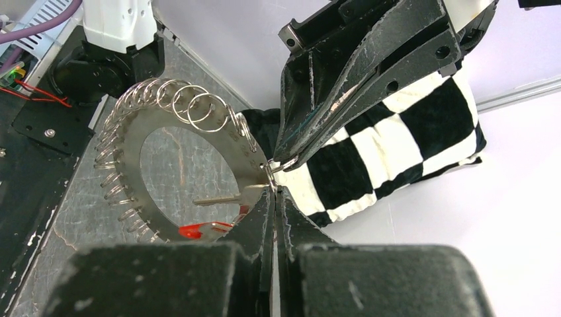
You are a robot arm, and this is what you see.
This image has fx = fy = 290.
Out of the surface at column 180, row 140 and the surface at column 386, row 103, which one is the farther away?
The surface at column 386, row 103 is more distant.
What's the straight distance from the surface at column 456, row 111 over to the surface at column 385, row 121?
~16.7 centimetres
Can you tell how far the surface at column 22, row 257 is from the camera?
That's 31.1 centimetres.
